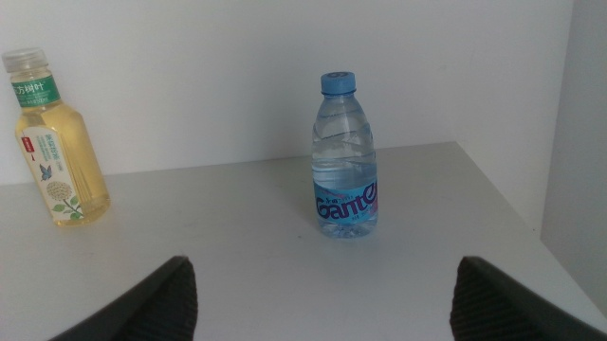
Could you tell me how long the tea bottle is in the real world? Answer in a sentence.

It measures roughly 20.7 cm.

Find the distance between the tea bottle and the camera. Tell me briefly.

About 47.9 cm.

